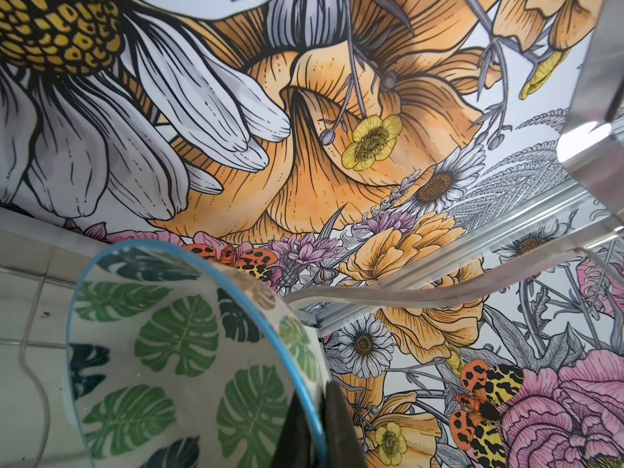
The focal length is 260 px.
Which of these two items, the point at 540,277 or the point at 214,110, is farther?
the point at 540,277

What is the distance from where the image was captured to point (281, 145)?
23.9 cm

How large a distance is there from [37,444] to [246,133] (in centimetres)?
21.3

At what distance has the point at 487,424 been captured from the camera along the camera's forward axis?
0.405m

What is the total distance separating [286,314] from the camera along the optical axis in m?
0.080

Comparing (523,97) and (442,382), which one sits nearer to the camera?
(523,97)

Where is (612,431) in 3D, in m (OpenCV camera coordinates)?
(0.419, 0.255, 0.340)

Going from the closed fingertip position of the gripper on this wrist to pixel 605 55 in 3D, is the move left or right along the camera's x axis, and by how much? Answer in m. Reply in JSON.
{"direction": "right", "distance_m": 0.133}

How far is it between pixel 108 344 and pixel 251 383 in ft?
0.219

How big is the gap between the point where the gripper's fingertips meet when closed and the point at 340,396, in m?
0.017

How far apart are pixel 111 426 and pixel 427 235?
0.460 m

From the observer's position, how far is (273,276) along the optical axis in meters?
0.414

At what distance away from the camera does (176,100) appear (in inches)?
7.40

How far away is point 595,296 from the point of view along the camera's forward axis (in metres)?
0.402

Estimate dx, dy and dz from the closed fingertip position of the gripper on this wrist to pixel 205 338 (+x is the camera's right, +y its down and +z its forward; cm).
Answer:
(-5.6, -0.4, 4.3)

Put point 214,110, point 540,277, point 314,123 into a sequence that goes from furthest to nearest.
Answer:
point 540,277 > point 314,123 > point 214,110

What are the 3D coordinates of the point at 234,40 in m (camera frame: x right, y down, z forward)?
(-0.048, -0.114, 0.173)

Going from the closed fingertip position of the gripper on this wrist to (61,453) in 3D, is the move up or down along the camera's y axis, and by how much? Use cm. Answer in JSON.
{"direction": "down", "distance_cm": 4.9}

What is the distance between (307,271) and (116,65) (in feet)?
1.080

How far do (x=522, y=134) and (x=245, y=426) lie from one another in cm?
41.5

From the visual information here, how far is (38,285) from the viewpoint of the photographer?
153 mm

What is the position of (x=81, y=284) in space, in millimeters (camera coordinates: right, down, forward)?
(-88, 18, 101)

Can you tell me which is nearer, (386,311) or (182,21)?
(182,21)

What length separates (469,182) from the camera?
0.375 metres

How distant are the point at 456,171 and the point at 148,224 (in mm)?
369

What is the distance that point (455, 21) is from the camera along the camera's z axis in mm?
205

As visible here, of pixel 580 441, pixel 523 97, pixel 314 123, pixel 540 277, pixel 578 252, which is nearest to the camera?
pixel 578 252
